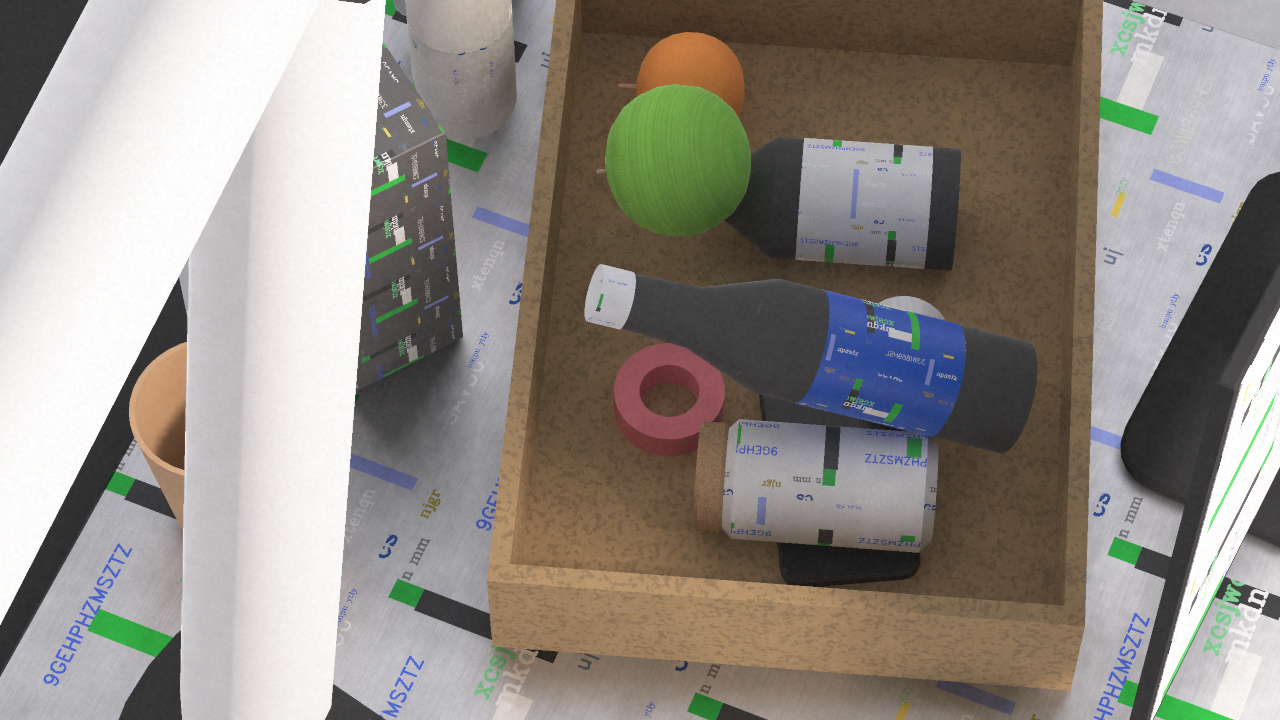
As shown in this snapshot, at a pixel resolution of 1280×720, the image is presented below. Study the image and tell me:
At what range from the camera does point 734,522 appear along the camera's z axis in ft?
6.36

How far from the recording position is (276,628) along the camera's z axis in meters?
1.61

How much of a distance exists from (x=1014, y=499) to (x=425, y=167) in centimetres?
36.6

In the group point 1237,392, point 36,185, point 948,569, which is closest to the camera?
point 36,185

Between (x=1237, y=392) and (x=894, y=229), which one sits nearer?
(x=1237, y=392)

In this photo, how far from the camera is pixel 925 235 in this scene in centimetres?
201.5

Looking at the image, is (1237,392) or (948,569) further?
(948,569)

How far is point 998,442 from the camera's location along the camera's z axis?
193.6cm

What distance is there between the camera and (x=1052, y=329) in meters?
2.04

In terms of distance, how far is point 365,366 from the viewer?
201.3 cm

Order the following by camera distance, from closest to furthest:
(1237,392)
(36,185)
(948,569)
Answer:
(36,185), (1237,392), (948,569)

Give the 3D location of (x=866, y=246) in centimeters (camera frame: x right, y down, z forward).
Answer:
(12.2, -6.1, 202.3)

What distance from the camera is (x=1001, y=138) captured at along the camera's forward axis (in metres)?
2.11

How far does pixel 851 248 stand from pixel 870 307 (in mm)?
112

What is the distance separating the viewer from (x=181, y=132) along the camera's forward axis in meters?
1.23

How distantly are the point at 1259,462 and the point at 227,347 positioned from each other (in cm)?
55.3

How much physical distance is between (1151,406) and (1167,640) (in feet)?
0.99

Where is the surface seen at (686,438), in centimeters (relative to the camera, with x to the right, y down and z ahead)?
(2.5, 4.2, 199.1)

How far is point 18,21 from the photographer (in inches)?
97.86

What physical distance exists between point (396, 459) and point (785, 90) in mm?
317

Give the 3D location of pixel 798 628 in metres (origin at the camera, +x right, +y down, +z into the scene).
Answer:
(0.080, 0.136, 1.904)

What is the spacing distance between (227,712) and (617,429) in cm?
40.6

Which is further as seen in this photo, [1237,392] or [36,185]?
[1237,392]
